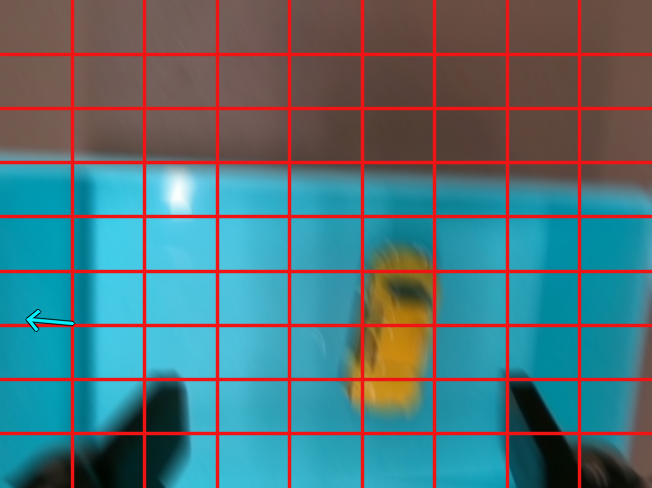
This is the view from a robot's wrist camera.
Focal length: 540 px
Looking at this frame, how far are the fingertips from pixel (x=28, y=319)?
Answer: 19.4 cm
